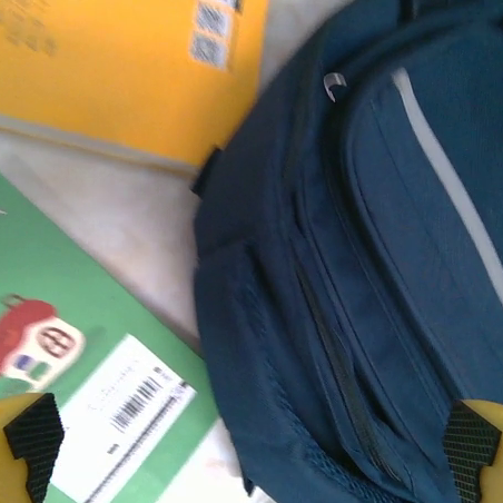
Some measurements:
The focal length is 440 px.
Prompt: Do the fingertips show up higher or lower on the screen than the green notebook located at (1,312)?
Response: lower

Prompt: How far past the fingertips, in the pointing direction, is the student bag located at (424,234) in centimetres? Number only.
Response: 12.7

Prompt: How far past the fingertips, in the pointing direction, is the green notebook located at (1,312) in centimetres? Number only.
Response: 7.6

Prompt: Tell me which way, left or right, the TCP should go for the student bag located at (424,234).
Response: right

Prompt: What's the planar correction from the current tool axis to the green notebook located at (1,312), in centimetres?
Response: 10.0 to the left, 2.3 down

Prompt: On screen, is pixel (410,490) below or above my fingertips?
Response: below

